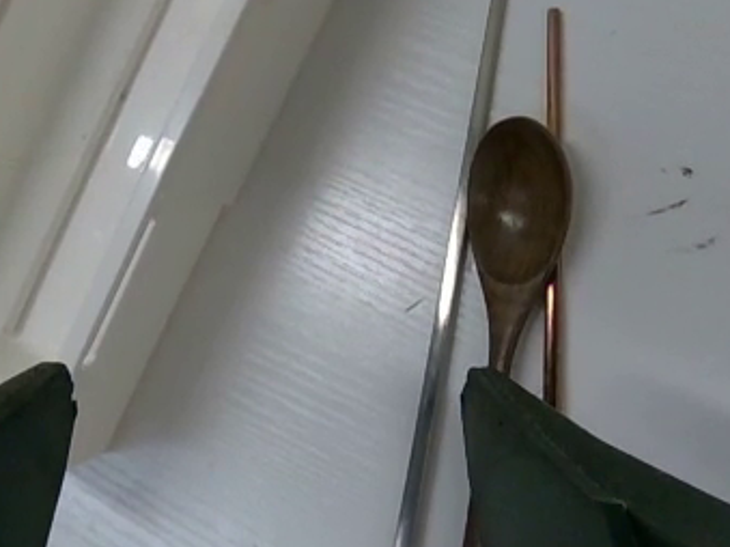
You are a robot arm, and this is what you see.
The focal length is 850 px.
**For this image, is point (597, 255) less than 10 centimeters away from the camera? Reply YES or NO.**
NO

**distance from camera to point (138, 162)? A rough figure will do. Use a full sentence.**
From the viewpoint of this photo, point (138, 162) is 30 centimeters away.

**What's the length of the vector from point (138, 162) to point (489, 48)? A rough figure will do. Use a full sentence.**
Point (138, 162) and point (489, 48) sit about 13 centimeters from each other.

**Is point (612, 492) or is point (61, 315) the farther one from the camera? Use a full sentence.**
Of point (612, 492) and point (61, 315), the more remote from the camera is point (61, 315).

